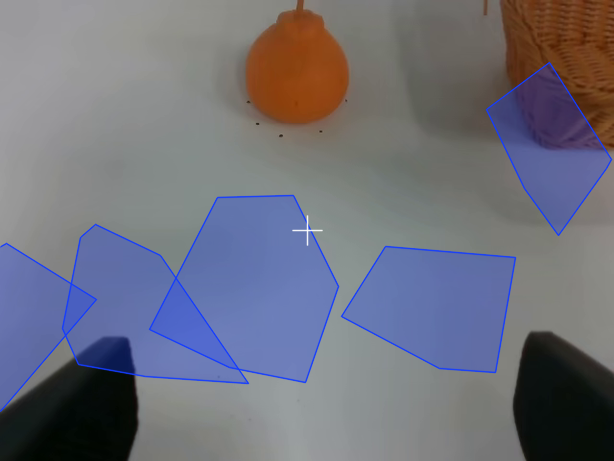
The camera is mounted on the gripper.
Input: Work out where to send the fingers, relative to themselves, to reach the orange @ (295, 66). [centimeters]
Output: Left: 0.9cm, up: 4.7cm and forward: 34.5cm
